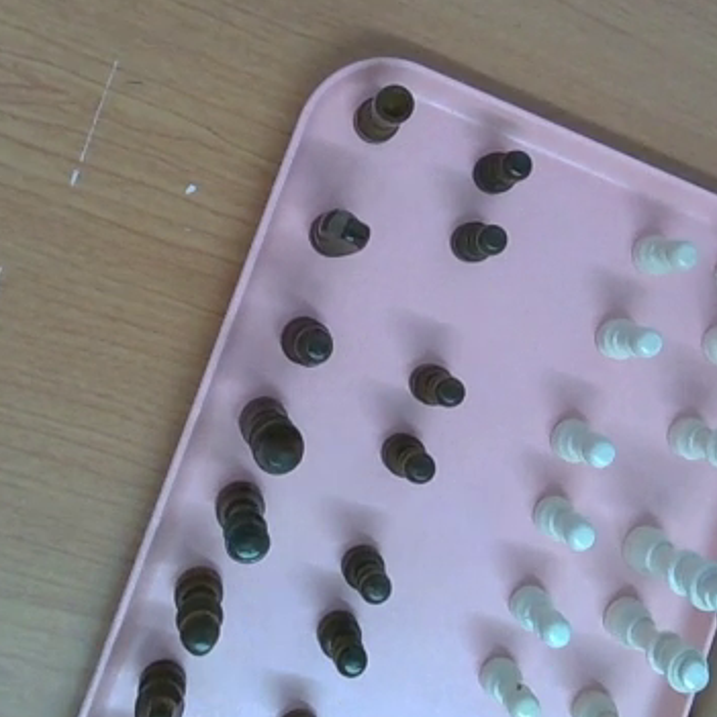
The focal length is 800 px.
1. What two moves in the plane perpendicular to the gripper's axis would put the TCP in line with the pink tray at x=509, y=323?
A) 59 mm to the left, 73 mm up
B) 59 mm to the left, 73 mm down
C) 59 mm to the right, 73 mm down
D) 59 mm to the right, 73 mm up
C)
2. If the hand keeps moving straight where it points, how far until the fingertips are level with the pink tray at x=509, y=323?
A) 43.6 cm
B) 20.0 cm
B)
